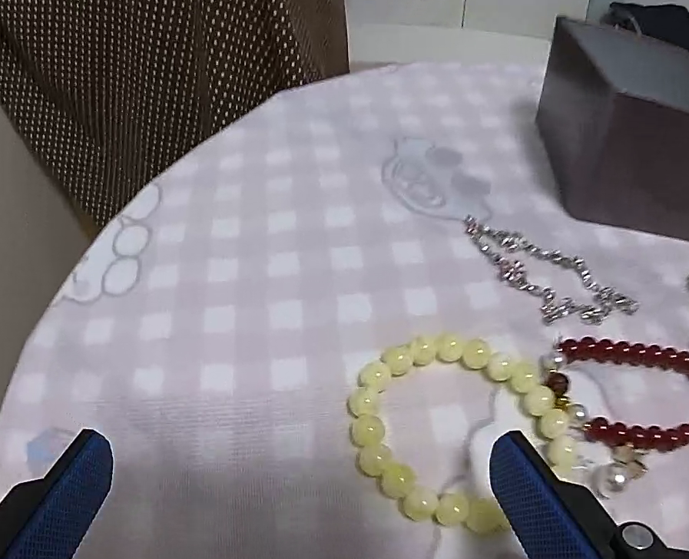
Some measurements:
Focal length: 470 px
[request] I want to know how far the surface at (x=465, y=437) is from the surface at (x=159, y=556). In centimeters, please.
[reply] about 10 centimeters
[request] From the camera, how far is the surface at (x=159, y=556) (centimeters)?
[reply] about 11 centimeters
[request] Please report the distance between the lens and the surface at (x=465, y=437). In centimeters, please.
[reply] about 13 centimeters
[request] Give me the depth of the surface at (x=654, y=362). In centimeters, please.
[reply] about 15 centimeters
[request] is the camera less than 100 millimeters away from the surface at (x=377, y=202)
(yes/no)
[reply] no
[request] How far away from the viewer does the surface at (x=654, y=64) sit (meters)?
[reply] about 0.17 meters
